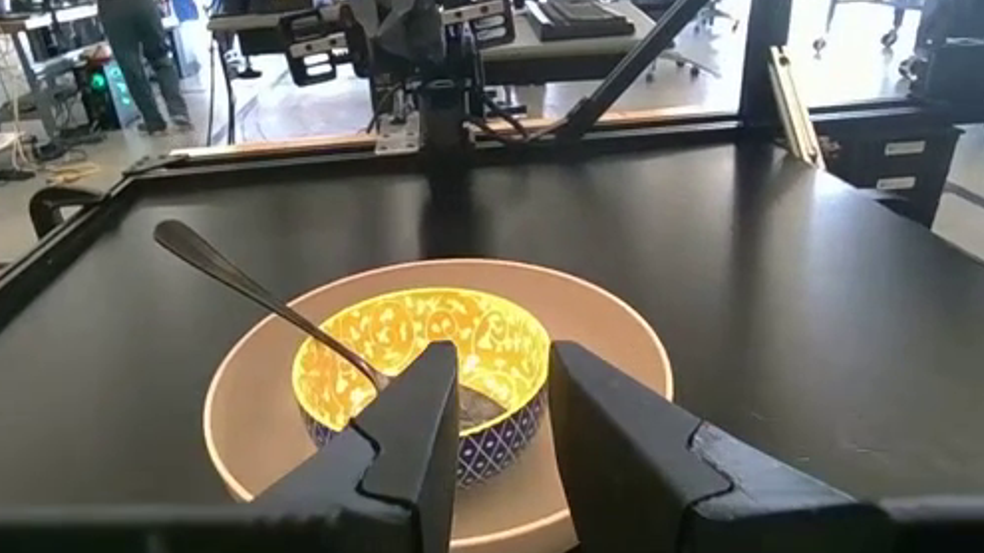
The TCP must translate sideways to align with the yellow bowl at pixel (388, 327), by 42 mm to the left.
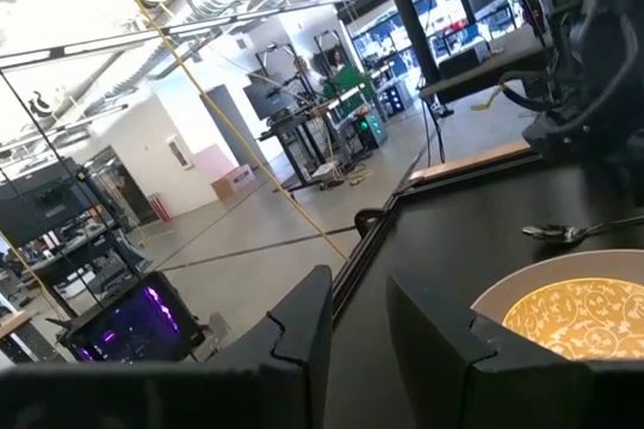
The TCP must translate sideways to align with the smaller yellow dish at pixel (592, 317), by 209 mm to the right.
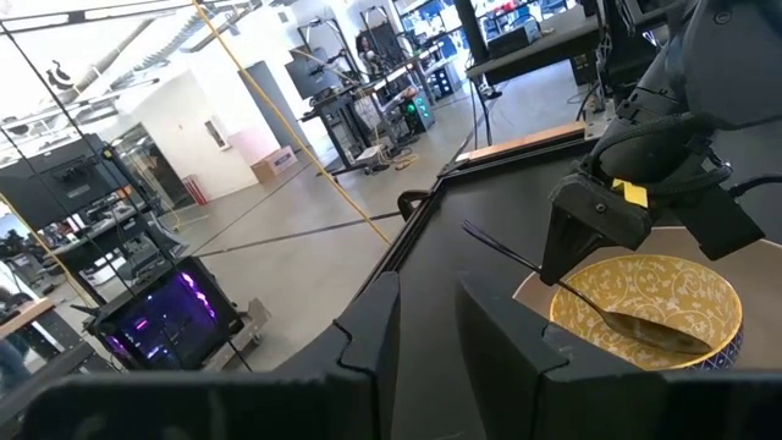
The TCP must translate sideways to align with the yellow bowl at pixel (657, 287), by 199 mm to the right.
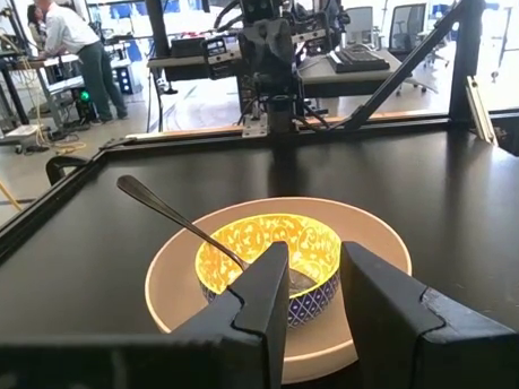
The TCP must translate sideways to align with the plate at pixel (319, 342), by 17 mm to the right.
